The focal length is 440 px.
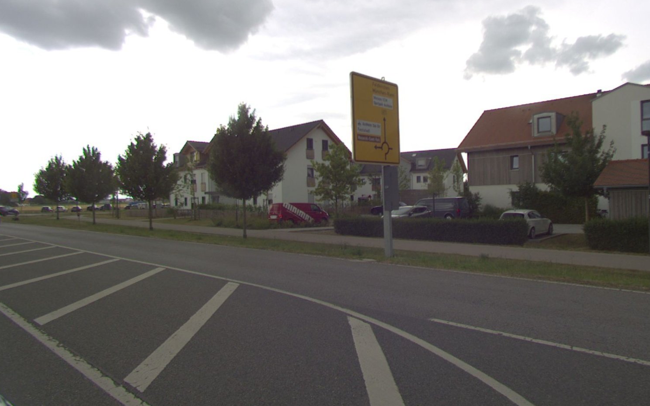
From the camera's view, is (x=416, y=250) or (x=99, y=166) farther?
(x=99, y=166)

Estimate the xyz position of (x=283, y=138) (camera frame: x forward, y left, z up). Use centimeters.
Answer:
(4849, 453, 695)

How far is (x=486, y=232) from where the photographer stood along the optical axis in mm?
19417

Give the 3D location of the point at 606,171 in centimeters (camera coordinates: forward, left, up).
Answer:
(1832, -1231, 132)

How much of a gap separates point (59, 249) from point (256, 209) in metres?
24.9

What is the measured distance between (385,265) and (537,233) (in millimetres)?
14008

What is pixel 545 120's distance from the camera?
3240 centimetres

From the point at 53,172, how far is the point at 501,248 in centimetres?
4837

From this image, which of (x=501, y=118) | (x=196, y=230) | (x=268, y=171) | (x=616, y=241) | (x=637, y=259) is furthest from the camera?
(x=501, y=118)

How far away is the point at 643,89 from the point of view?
27.6 m

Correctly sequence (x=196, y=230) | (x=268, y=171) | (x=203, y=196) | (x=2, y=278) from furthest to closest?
(x=203, y=196), (x=196, y=230), (x=268, y=171), (x=2, y=278)

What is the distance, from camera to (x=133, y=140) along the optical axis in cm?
3101

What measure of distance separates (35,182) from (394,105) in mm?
46712

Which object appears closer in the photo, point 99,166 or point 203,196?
point 99,166

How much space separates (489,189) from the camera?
35.6m

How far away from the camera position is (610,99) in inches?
1144

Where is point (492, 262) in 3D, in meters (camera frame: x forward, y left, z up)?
(12.76, -5.02, -1.74)

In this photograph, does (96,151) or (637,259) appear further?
(96,151)

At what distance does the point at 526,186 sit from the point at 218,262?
86.3ft

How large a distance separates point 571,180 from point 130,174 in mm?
27033

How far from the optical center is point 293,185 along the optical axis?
45.0 m

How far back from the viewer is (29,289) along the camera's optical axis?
813 centimetres

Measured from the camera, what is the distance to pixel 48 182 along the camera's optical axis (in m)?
48.0
